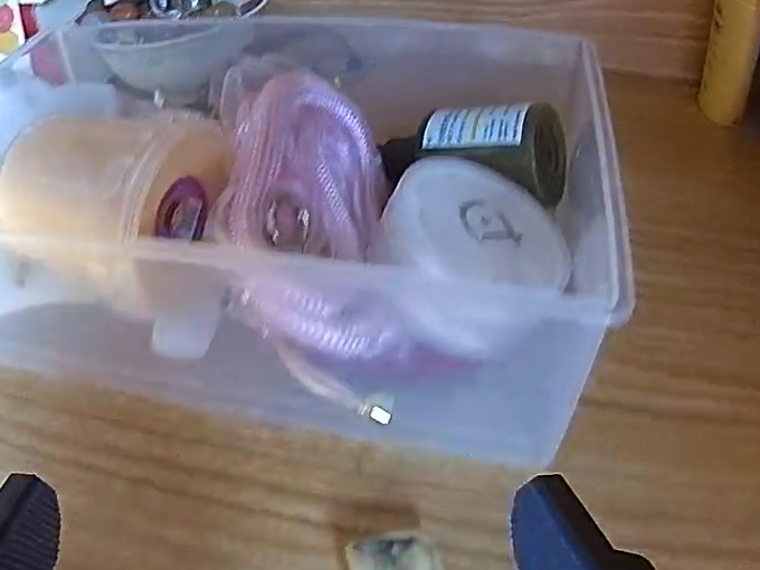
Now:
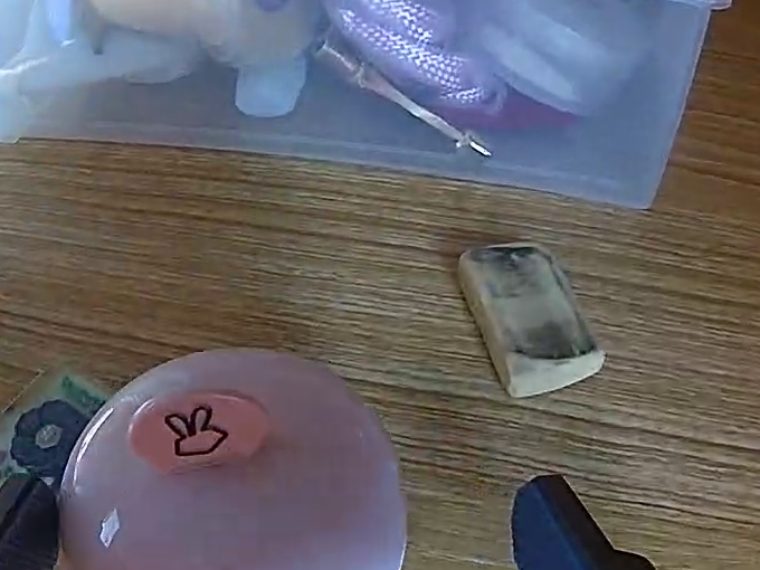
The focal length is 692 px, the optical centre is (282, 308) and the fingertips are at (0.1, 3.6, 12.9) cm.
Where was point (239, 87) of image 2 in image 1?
[155, 330]
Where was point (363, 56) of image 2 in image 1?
[268, 325]
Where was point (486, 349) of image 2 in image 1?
out of view
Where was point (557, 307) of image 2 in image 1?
out of view
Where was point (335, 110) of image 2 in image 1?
[247, 360]
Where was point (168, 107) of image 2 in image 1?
[88, 341]
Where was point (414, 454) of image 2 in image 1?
out of view
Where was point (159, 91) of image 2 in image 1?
[80, 323]
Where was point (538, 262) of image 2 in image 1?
[417, 555]
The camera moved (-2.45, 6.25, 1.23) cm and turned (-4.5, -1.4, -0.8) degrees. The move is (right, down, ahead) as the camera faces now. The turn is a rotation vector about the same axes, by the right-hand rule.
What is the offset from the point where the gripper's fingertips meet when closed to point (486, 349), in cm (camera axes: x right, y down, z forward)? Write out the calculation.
Match in image 1: out of view, so can't triangulate
Estimated depth: about 16.0 cm
Right of the camera: about 4.9 cm
Down from the camera: about 1.0 cm
Offset = (right, down, depth) - fingertips = (4.9, 1.0, 16.0) - (0.1, 3.6, 12.9) = (4.8, -2.6, 3.1) cm
Would the fingertips close on that exact spot? no
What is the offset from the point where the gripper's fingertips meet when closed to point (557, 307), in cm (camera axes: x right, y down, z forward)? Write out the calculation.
Match in image 1: out of view, so can't triangulate
Estimated depth: about 15.2 cm
Right of the camera: about 6.4 cm
Down from the camera: about 0.0 cm
Offset = (right, down, depth) - fingertips = (6.4, 0.0, 15.2) - (0.1, 3.6, 12.9) = (6.3, -3.6, 2.3) cm
Would the fingertips close on that exact spot? no
